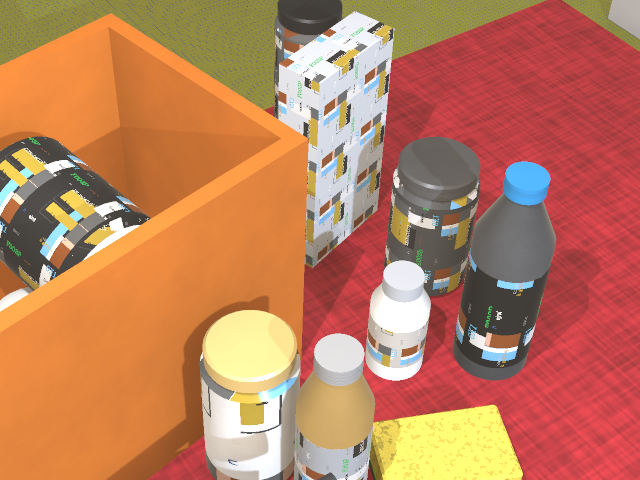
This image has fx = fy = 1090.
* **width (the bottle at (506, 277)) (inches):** 2.2
